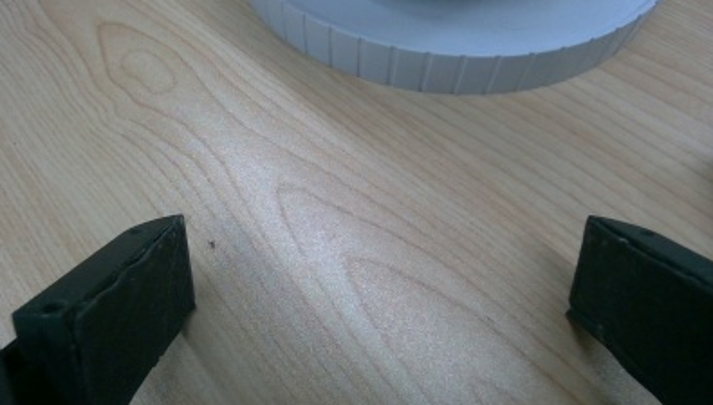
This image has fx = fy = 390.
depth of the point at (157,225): 0.07 m
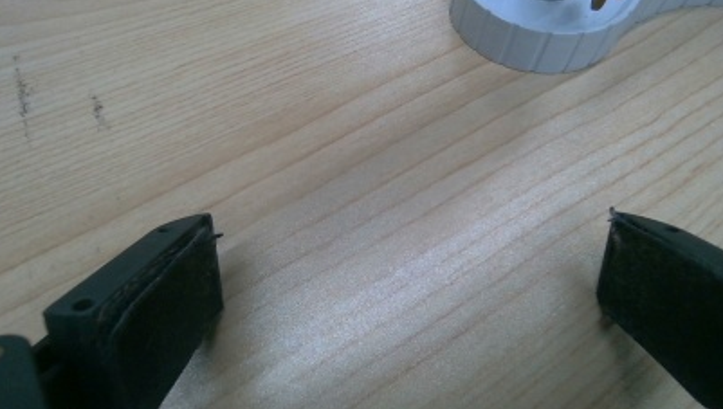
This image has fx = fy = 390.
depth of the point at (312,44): 0.13 m
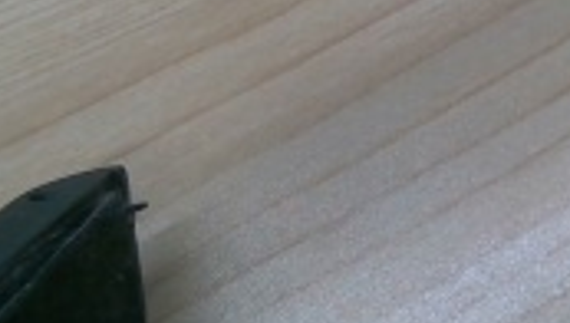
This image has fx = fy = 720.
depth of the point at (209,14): 0.12 m
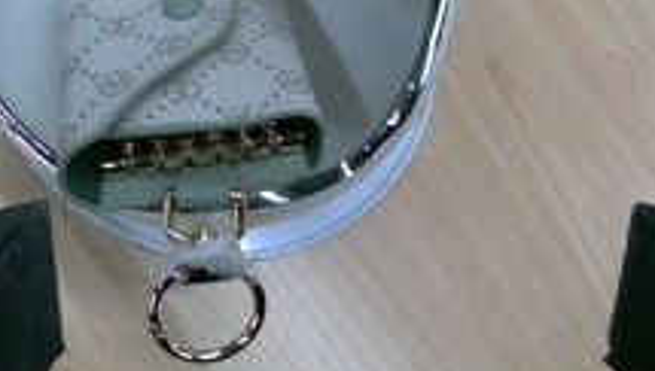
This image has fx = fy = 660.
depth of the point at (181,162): 0.15 m
